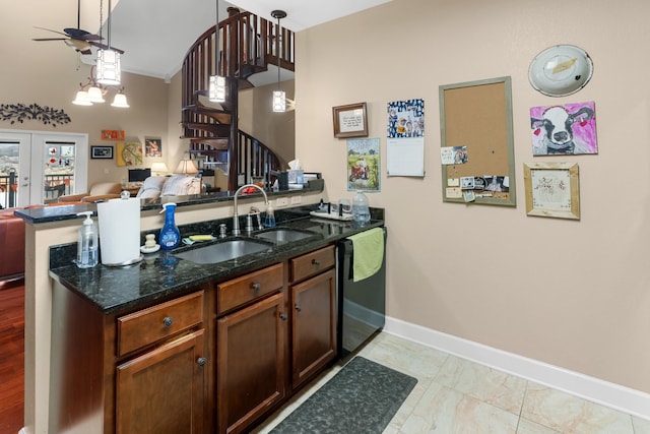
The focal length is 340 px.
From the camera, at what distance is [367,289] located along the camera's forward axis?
2461 millimetres

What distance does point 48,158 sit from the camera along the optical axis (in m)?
6.98

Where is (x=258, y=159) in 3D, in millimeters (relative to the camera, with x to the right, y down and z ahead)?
(-1139, -991, 5859)

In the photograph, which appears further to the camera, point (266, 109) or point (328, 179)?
point (266, 109)

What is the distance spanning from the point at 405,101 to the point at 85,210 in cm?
205

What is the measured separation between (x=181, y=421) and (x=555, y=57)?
254cm

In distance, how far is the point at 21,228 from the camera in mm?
3756

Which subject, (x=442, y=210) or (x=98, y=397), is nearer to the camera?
(x=98, y=397)

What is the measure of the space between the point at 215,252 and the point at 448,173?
1.58m

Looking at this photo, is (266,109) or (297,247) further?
(266,109)

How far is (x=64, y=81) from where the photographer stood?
699 centimetres

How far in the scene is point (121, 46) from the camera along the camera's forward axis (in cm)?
684

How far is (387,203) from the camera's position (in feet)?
8.63

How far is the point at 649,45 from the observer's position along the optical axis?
5.52ft

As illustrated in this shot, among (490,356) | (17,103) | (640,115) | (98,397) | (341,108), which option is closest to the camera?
(98,397)

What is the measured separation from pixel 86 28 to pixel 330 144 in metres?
6.53

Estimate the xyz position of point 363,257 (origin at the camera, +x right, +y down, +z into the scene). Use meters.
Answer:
(0.26, 0.27, 2.31)

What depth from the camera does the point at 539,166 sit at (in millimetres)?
1977

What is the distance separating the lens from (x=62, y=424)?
4.68 ft

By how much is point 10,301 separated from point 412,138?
395cm

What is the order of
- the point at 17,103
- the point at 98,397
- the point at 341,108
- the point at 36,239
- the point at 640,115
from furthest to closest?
1. the point at 17,103
2. the point at 341,108
3. the point at 640,115
4. the point at 36,239
5. the point at 98,397

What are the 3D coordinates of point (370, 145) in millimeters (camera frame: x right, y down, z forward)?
(350, -550, 2648)

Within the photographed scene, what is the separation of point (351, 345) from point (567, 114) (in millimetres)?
1887
